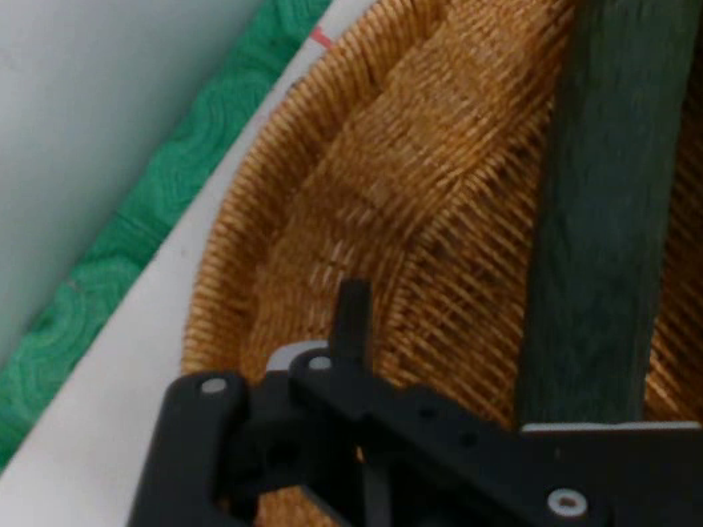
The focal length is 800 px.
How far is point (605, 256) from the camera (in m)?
0.23
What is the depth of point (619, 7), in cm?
24.9
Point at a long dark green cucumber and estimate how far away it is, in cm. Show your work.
Location: (594, 273)
Edges: (547, 147), (672, 166)
Span in the image = sqrt((672 - 547)^2 + (166 - 147)^2) = 126 px
Real span: about 3.7 cm
Depth = focal length * real span / span in the image = 800 * 3.7 / 126 = 23.5 cm
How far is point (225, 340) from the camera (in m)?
0.22
